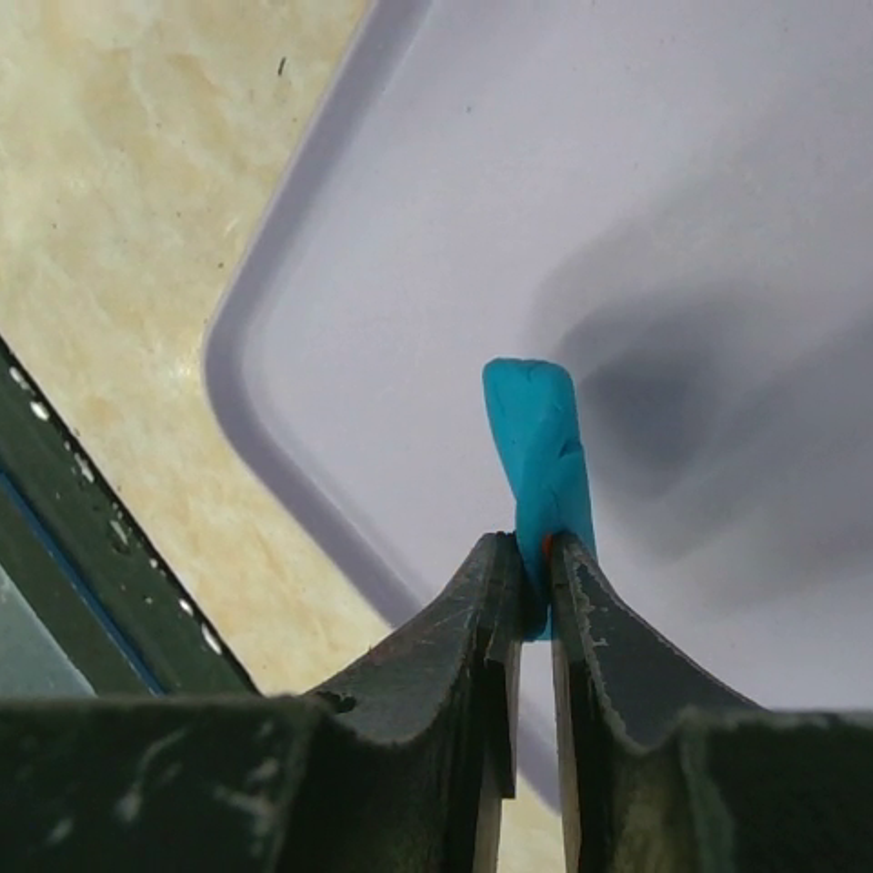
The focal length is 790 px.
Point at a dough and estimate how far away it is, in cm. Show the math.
Location: (535, 435)
Edge pixels: (513, 501), (587, 488)
Apparent span = √((587 − 513)² + (501 − 488)²) = 75 px
Real span ≈ 1.4 cm
Depth = focal length × real span / apparent span = 790 × 1.4 / 75 = 14.7 cm
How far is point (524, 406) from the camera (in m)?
0.150
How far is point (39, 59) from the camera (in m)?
0.264
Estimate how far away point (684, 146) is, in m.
0.174
